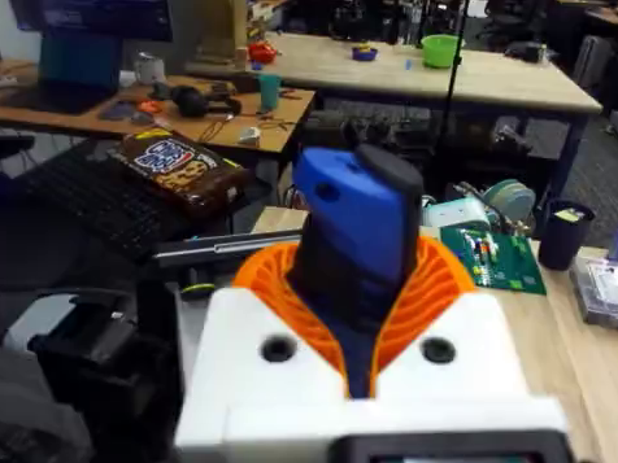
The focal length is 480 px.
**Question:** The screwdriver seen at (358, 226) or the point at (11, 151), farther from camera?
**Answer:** Of the screwdriver seen at (358, 226) and the point at (11, 151), the one with the larger depth is the point at (11, 151).

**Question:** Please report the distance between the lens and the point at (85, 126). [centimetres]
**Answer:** Looking through the camera, the point at (85, 126) is about 154.3 centimetres away.

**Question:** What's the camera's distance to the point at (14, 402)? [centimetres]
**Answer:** In camera coordinates, the point at (14, 402) has a depth of 41.3 centimetres.

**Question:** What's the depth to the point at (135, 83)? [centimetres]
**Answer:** In this image, the depth of the point at (135, 83) is roughly 193.3 centimetres.

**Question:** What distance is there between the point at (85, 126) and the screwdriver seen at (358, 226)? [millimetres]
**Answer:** Straight-line distance, the point at (85, 126) to the screwdriver seen at (358, 226): 1596 millimetres.

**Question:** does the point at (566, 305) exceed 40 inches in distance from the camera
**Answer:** No

